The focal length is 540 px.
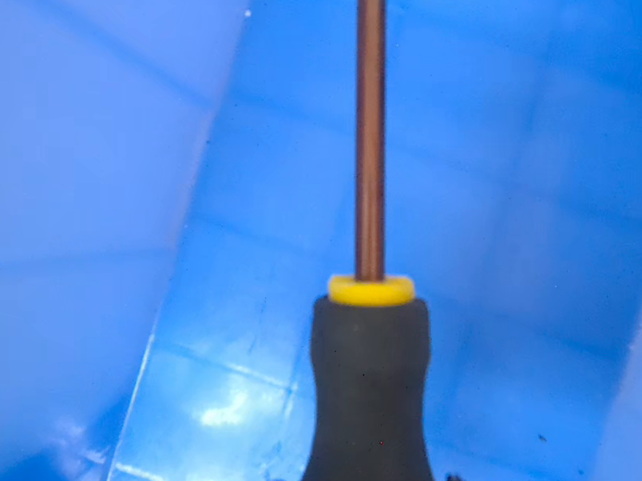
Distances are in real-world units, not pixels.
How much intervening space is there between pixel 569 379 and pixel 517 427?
0.02m

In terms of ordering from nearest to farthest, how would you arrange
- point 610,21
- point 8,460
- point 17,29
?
point 17,29
point 8,460
point 610,21

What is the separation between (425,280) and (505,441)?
47 mm

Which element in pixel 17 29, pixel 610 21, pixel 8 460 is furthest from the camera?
pixel 610 21

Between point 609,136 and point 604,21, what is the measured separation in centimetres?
2.9

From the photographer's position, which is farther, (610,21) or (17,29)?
(610,21)

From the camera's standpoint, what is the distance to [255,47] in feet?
0.48

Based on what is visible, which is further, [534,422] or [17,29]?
[534,422]

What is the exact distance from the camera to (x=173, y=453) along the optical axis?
6.29 inches

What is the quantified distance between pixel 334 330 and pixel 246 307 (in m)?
0.07

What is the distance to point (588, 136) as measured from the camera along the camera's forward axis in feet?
0.45

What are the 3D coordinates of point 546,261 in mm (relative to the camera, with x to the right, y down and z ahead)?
(62, 5, 143)

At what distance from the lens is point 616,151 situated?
138 mm

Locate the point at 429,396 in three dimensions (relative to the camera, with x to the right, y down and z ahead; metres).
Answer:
(0.031, 0.040, 0.151)

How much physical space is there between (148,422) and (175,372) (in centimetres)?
1.5

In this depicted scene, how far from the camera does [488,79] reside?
0.14m

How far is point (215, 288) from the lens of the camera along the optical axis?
155mm

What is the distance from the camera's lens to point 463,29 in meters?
0.14

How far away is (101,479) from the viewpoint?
15.7 centimetres

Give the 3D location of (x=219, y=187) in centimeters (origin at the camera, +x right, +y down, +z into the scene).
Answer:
(-2.7, -1.4, 15.2)

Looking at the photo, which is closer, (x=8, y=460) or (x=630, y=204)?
(x=8, y=460)

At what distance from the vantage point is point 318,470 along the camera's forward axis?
0.266 ft

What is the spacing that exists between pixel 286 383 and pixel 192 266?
0.132ft
